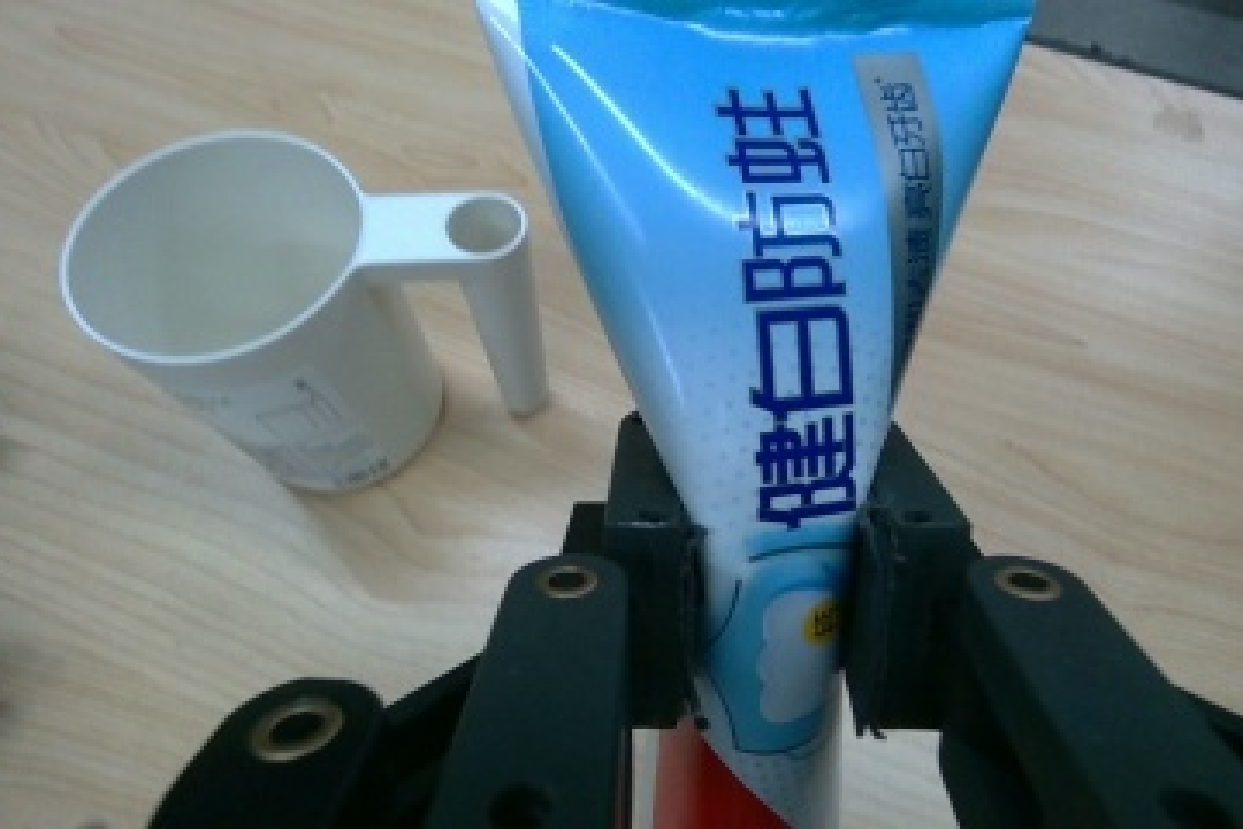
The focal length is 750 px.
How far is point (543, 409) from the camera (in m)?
0.282
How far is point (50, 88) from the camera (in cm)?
34.7
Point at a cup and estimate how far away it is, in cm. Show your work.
Location: (243, 264)
Edge pixels: (265, 463), (347, 170)
Size in the image = sqrt((347 - 265)^2 + (463 - 170)^2) = 304 px
Physical size ≈ 9.2 cm
Depth = focal length * physical size / size in the image = 750 * 9.2 / 304 = 22.7 cm
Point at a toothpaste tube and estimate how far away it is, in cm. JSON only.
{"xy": [754, 132], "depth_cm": 7.4}
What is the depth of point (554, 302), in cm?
30.4
